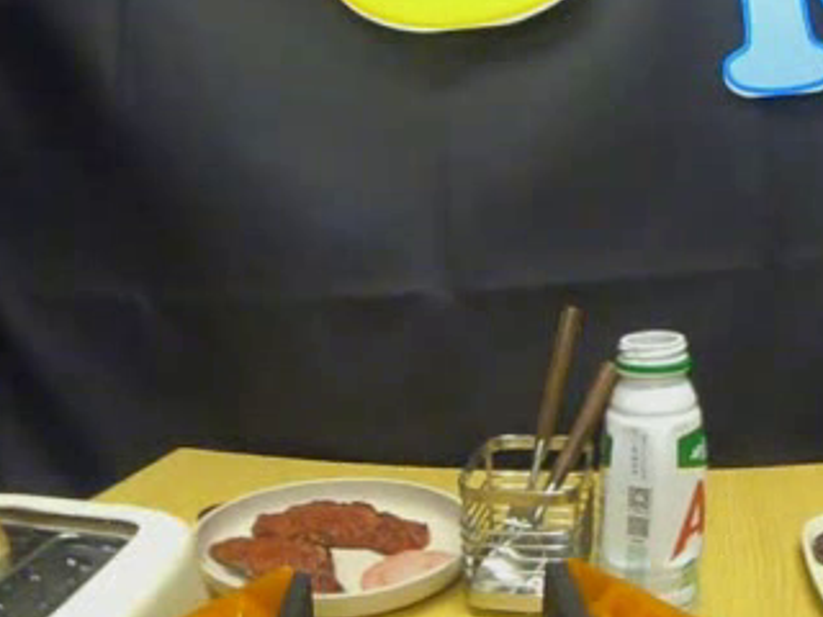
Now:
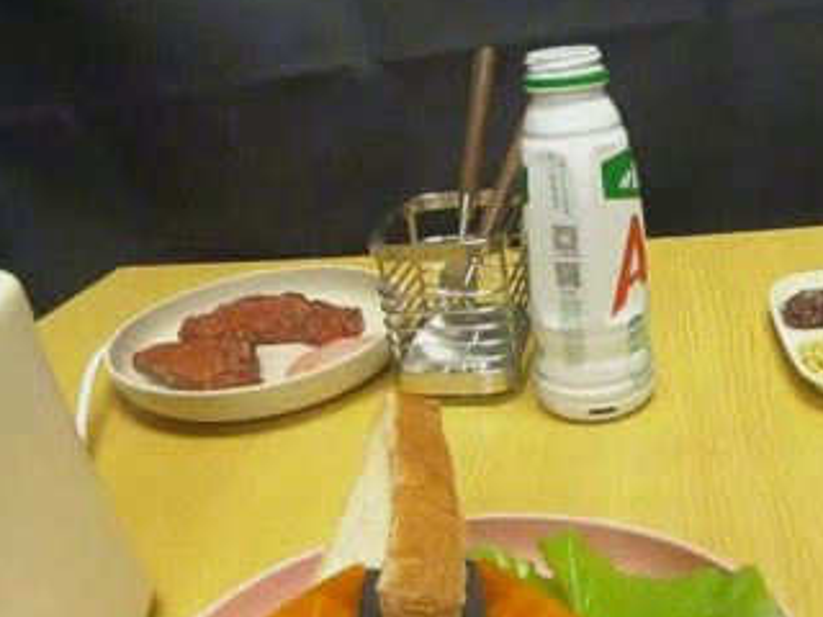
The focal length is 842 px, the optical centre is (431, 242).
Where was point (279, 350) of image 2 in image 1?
[352, 556]
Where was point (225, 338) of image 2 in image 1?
[299, 539]
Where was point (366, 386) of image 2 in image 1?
[435, 598]
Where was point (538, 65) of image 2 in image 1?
[631, 351]
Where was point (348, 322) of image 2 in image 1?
[416, 536]
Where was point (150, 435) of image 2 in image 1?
out of view
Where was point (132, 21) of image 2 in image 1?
[219, 216]
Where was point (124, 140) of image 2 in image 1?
[198, 327]
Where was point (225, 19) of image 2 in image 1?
[310, 226]
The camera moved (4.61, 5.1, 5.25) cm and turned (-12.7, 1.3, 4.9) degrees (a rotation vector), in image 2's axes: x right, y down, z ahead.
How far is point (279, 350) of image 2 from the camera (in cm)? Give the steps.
Same point in image 1: (352, 556)
Lens distortion: too large to triangulate
Depth by eye ≈ 52.3 cm
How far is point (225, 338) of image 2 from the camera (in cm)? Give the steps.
Same point in image 1: (299, 539)
Lens distortion: too large to triangulate
Depth by eye ≈ 54.1 cm
